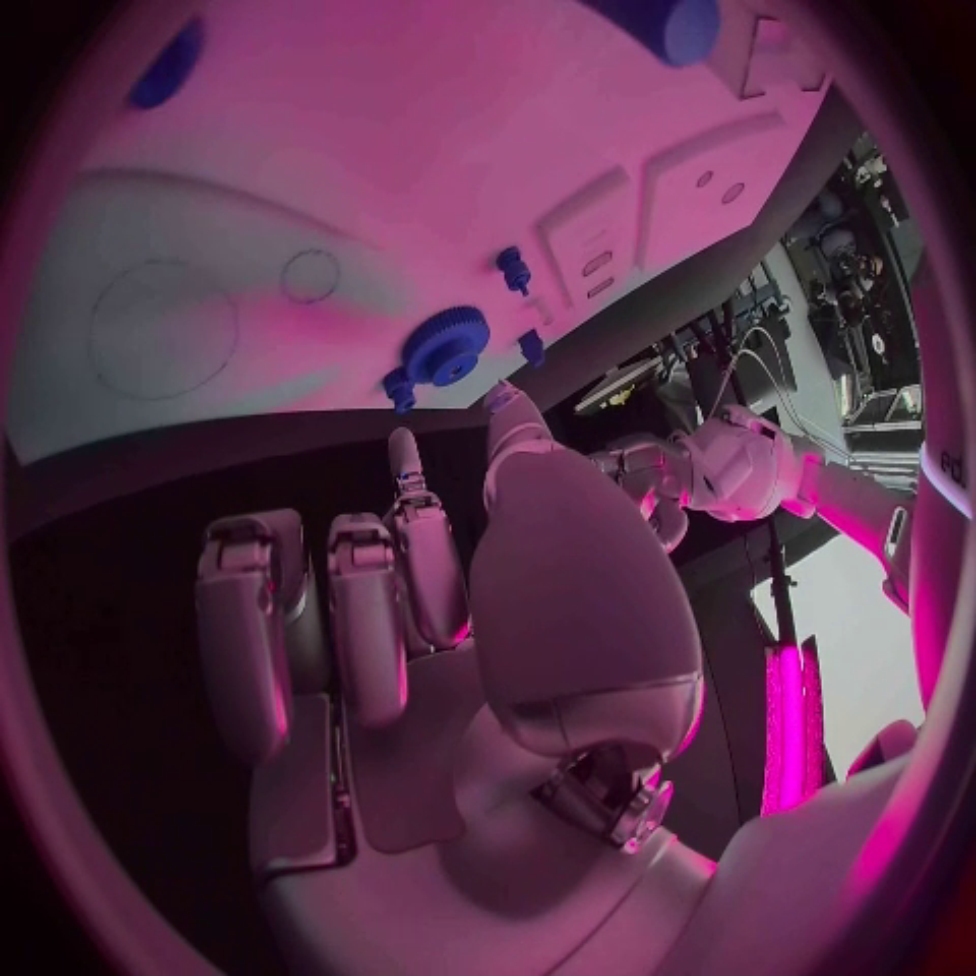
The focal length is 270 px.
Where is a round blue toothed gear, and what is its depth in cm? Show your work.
Position in the image: (442, 350)
Opposite edges: (409, 375), (484, 319)
Size in the image = √((484 − 409)² + (375 − 319)²) = 94 px
Actual size ≈ 5.6 cm
Depth = focal length × actual size ÷ size in the image = 270 × 5.6 ÷ 94 = 16.1 cm
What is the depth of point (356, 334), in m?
0.127
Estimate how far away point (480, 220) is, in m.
0.099
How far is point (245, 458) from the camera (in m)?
0.172
